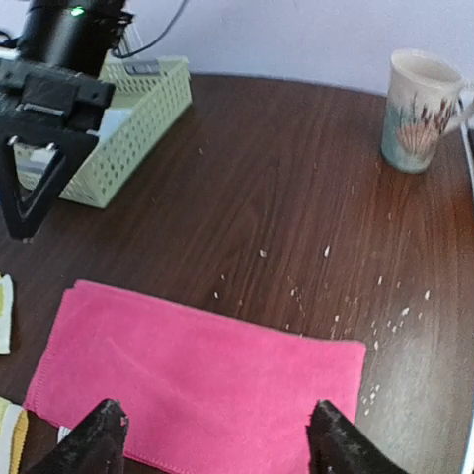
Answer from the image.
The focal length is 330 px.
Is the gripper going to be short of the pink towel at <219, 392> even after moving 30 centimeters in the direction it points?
No
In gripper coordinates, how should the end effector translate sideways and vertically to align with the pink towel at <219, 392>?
0.4 centimeters right, 13.9 centimeters down
